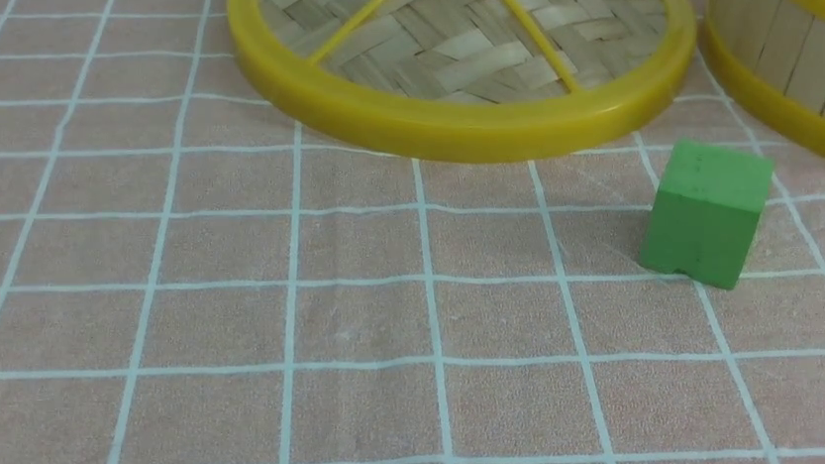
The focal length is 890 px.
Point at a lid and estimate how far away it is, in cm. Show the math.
Pixel: (462, 121)
Opposite edges: (241, 67), (686, 67)
Apparent span = 686 - 241 = 445 px
Physical span ≈ 19.2 cm
Distance = focal length × physical span / apparent span = 890 × 19.2 / 445 = 38.4 cm
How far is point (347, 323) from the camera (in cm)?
29.1
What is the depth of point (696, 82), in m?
0.408
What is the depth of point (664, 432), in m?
0.266
